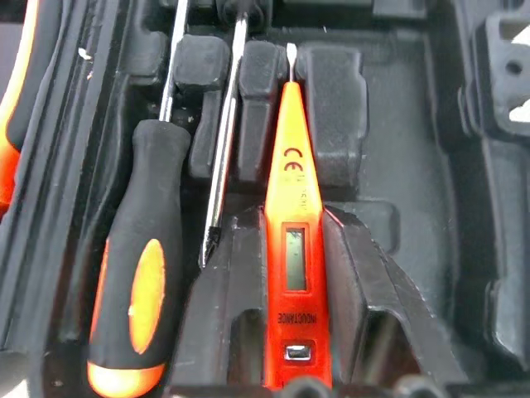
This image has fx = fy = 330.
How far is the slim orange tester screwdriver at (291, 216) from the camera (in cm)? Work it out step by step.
Physical size ~ 1.6 cm
Edge pixels: (265, 216), (321, 216)
Size in pixels = 321 - 265 = 56 px
Depth = focal length * physical size / size in pixels = 330 * 1.6 / 56 = 9.4 cm
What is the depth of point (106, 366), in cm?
8.6
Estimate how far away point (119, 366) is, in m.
0.086
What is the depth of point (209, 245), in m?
0.099
